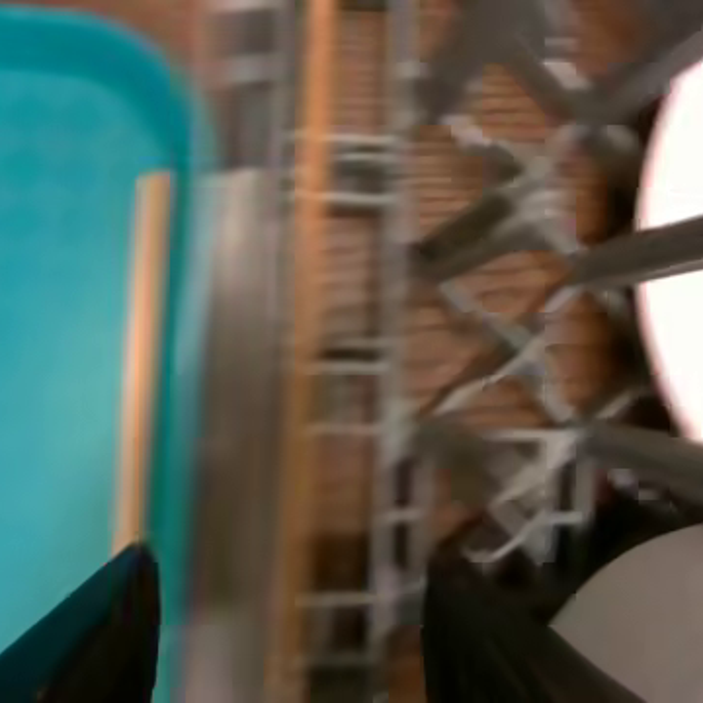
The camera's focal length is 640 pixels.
How far would the fingers have to move in a straight line to touch the chopstick at (x=139, y=352)? I need it in mm. Digits only. -> 123
